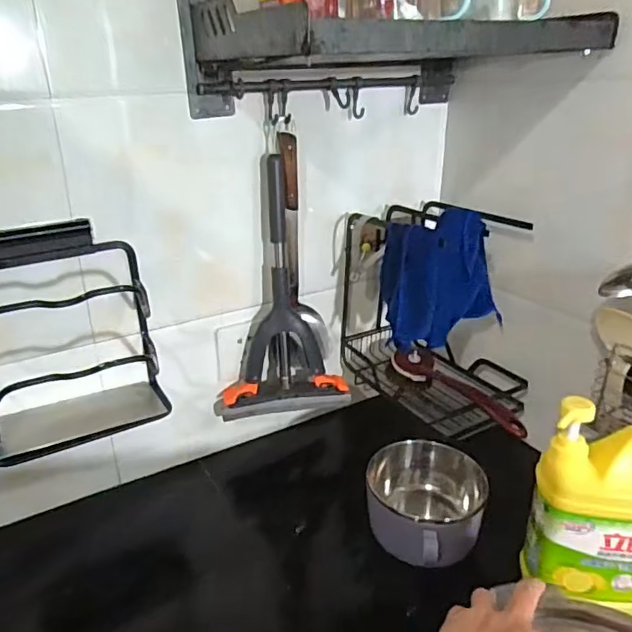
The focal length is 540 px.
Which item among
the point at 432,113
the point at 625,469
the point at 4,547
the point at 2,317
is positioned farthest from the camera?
the point at 432,113

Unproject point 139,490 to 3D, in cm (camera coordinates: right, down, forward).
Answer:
(-26.9, 26.4, 80.3)

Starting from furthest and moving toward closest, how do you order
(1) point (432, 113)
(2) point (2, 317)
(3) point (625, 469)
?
(1) point (432, 113) > (2) point (2, 317) > (3) point (625, 469)

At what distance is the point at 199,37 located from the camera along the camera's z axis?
624mm

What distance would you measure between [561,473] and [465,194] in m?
0.472

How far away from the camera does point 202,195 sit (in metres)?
0.706

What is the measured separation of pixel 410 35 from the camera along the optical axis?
0.485m

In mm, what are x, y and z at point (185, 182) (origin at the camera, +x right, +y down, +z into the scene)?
(-170, -173, 688)

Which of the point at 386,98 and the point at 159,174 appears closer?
the point at 159,174

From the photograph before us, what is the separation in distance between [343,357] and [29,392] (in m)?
0.483

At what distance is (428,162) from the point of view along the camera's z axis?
2.856 feet

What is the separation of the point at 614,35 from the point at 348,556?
2.903 feet

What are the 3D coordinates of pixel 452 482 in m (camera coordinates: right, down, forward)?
(0.173, 0.212, 0.705)

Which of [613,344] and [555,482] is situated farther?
[613,344]

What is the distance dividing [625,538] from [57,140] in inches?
28.14

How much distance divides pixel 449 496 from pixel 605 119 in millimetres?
504

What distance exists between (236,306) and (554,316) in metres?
0.457

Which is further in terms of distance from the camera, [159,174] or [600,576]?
[159,174]

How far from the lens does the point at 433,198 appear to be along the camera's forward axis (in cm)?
89.7

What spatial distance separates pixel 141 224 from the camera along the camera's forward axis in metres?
0.670

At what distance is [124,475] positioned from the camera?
30.71 inches

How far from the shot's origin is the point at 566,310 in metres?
0.779

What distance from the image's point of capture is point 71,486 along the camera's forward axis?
73.1 centimetres
